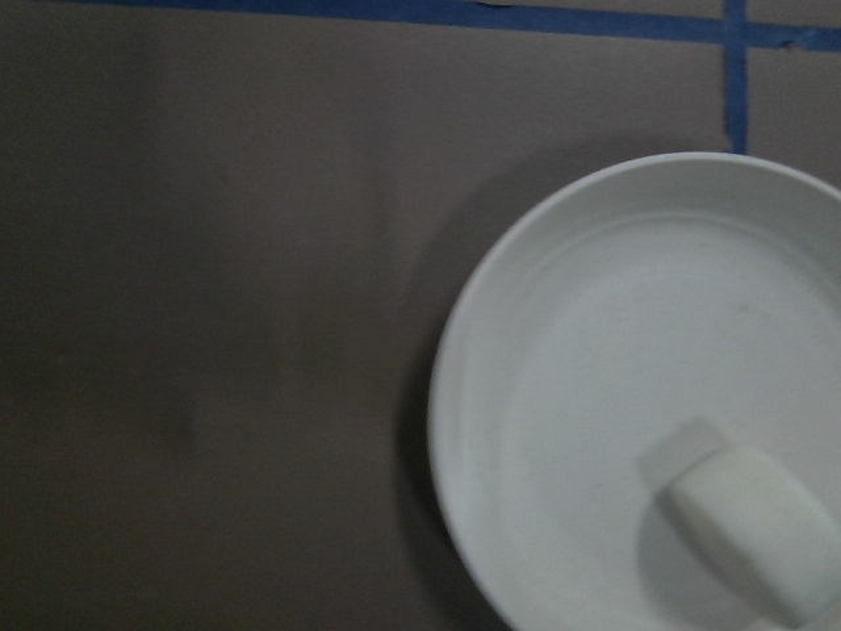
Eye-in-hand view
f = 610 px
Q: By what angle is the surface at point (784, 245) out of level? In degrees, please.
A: 31 deg
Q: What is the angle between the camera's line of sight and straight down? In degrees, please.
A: 5 deg
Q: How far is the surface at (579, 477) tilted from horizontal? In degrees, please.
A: 1 deg
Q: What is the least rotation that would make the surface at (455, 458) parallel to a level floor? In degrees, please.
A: 22 deg
